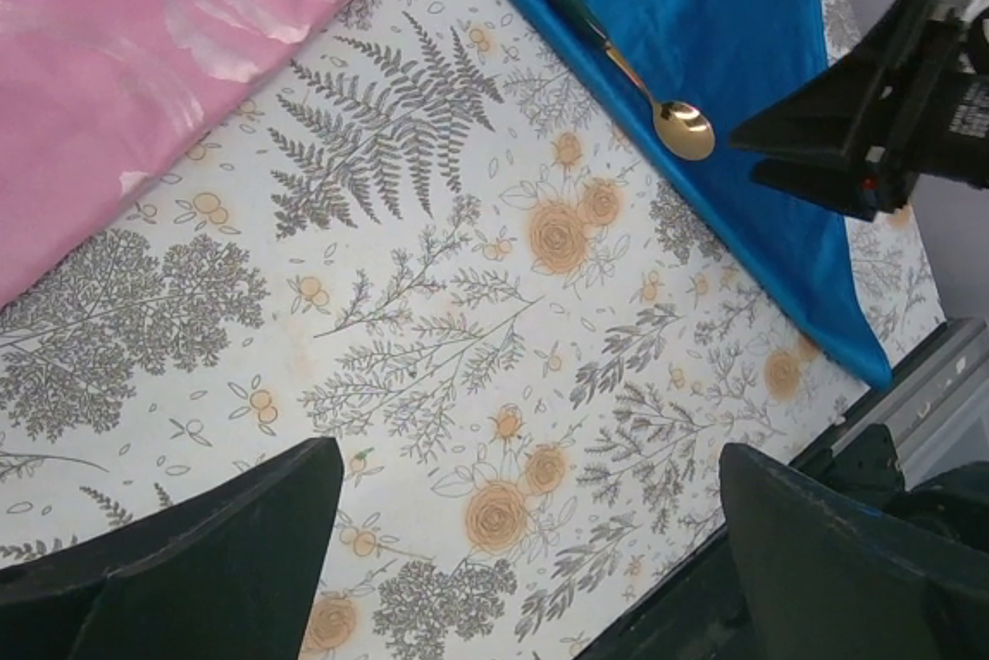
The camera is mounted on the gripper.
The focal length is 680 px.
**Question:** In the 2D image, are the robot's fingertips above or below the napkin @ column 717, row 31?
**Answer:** below

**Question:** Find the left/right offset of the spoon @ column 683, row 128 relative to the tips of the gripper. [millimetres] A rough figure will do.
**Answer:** right 99 mm

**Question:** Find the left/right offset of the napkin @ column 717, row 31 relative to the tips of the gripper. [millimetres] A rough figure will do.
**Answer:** right 131 mm

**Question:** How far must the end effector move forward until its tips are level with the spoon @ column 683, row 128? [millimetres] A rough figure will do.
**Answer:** about 334 mm

